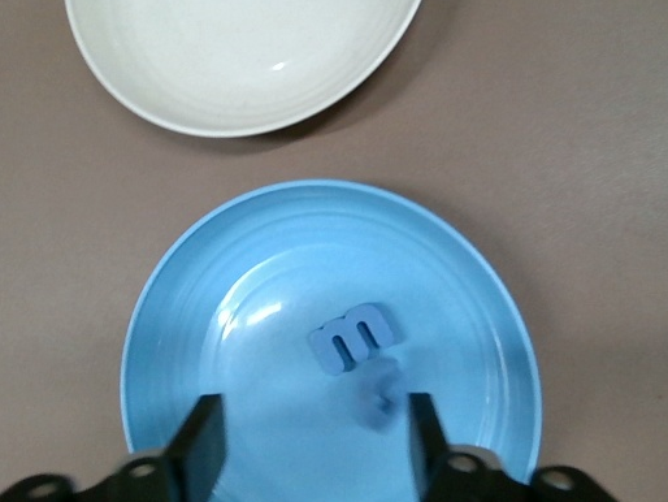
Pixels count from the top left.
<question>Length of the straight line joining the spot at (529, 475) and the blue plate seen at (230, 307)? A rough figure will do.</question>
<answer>roughly 17 centimetres</answer>
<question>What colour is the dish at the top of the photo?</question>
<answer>It is white or off-white.</answer>
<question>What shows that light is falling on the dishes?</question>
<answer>Bright, glossy highlights shine on their surfaces.</answer>
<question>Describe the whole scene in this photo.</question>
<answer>Two round dishes, one white and one blue, sit on a plain brownish surface. A blue piece shaped like a letter m lies in the blue dish. The dark jaws of a gripper reach in from the bottom edge.</answer>
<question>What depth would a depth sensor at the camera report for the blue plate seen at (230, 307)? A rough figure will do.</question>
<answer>roughly 28 centimetres</answer>
